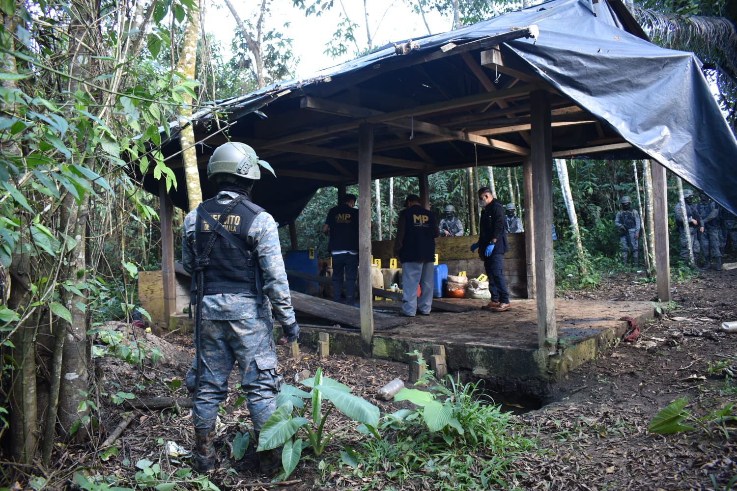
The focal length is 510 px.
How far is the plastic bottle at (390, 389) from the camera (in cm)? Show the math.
Endpoints: (378, 398), (402, 381)
Actual span ≈ 29.7 cm
Span in the image = √((402 − 378)² + (398 − 381)²) = 29 px
Depth = focal length × actual span / span in the image = 510 × 29.7 / 29 = 522.3 cm
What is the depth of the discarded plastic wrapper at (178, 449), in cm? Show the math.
Endpoints: (165, 447), (189, 451)
Actual span ≈ 17.6 cm
Span in the image = √((189 − 165)² + (451 − 447)²) = 24 px
Depth = focal length × actual span / span in the image = 510 × 17.6 / 24 = 374.0 cm
